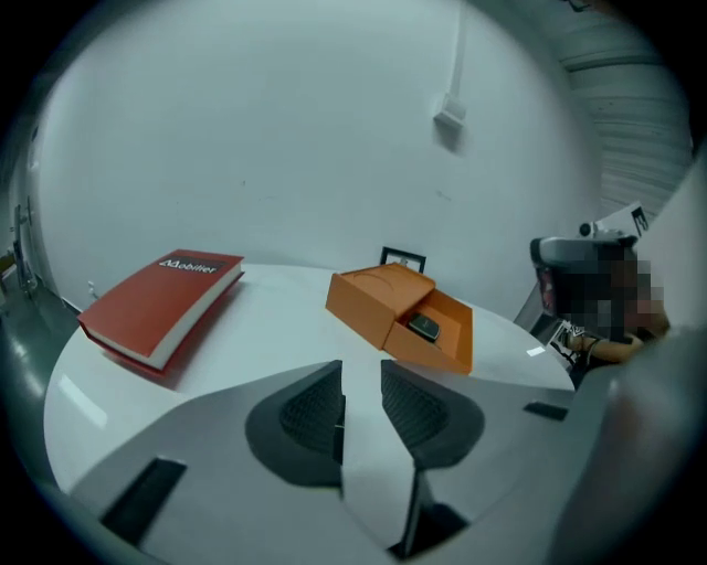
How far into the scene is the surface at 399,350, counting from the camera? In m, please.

0.246

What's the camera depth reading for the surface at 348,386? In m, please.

0.196

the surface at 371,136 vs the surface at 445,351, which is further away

surface at 371,136

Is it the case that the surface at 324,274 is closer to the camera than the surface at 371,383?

Nope.

